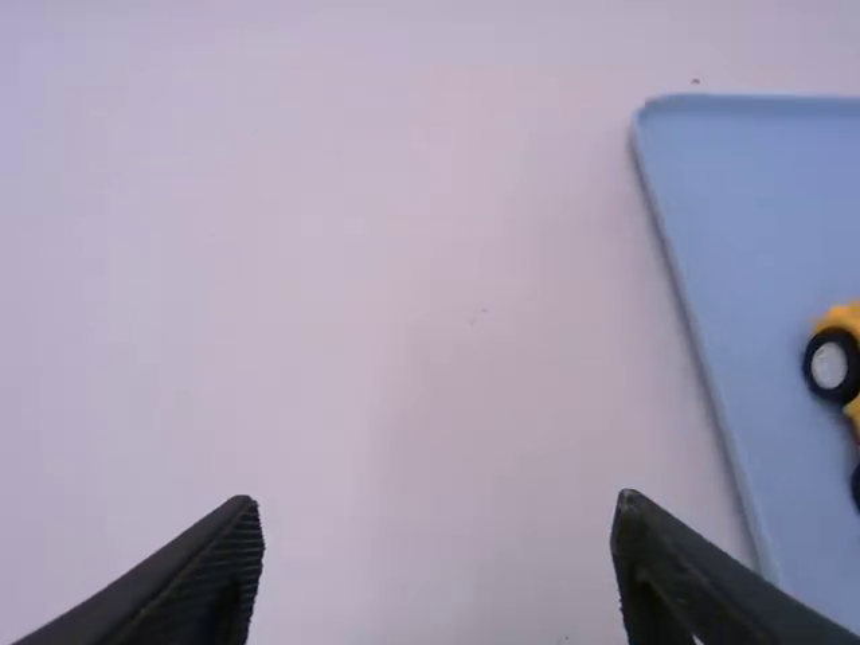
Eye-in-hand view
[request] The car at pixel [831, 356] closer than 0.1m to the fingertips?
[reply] No
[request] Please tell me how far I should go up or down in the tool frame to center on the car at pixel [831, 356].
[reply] Down 0.025m
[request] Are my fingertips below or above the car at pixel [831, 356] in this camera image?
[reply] Below
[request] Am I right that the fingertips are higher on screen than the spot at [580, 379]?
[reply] No
